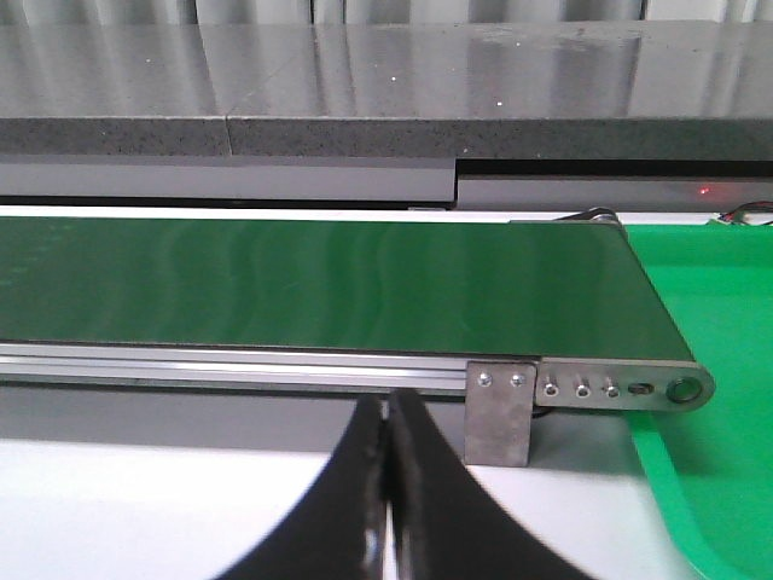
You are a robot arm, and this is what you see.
Input: The green tray at (707, 458): nearer than 60 cm to the end effector's fingertips?
Output: Yes
